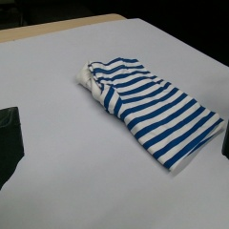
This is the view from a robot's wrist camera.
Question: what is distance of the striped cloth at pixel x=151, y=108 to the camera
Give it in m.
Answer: 0.328

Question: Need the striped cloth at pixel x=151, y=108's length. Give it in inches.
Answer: 8.1

